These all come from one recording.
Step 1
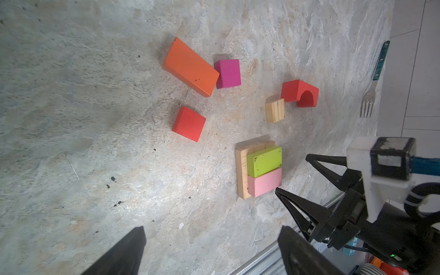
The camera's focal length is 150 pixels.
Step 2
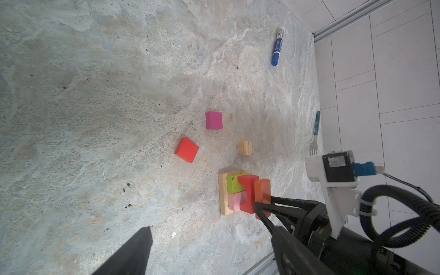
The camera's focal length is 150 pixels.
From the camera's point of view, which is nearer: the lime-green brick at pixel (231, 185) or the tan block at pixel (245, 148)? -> The lime-green brick is in front.
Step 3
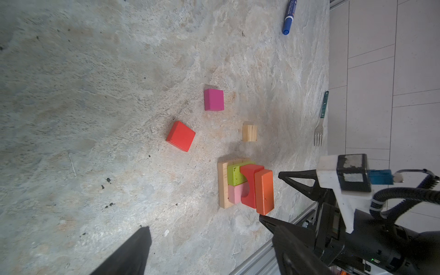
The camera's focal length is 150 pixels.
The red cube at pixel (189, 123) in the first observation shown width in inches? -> Roughly 1.3 inches.
